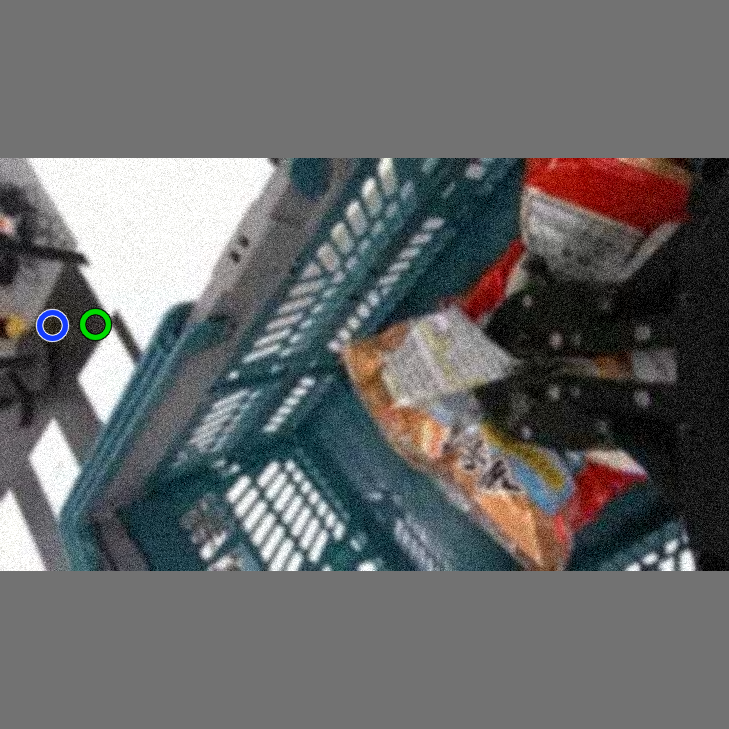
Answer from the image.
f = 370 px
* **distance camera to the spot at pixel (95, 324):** 5.5 feet.
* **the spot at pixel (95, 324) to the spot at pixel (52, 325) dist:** 1.2 feet.
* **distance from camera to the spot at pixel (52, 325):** 6.0 feet.
